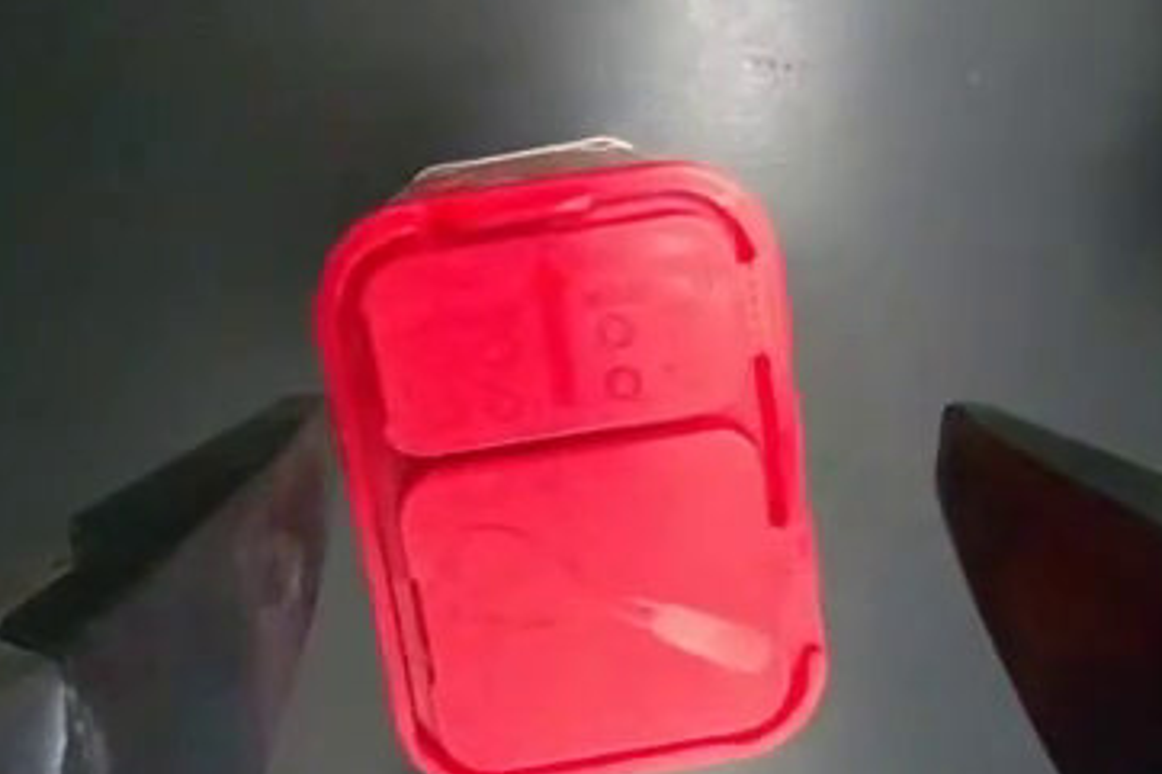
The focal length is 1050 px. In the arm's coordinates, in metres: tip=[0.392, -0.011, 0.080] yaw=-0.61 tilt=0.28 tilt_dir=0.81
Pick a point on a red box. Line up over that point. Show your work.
Red box: pixel (569, 512)
Going straight down, the gripper lands at: (649, 443)
Gap right in the image ≈ -0.008 m
Gap up in the image ≈ -0.006 m
Image right, in the arm's axes = (cos(yaw), sin(yaw)) = (cos(-0.61), sin(-0.61)) = (0.820, -0.573)
Image up, in the arm's axes = (-sin(yaw), cos(yaw)) = (0.573, 0.820)
Move = gap right · image right + gap up · image up = -0.008 · (0.820, -0.573) + (-0.006) · (0.573, 0.820) = (-0.010, 0.000) m
Target = tip + move = (0.392, -0.011) + (-0.010, 0.000) = (0.382, -0.011) m
Length of the move = √((-0.010)² + 0.000²) = 0.010 m
Lined up already (within 0.02 m)? 0.010 < 0.02, so yes
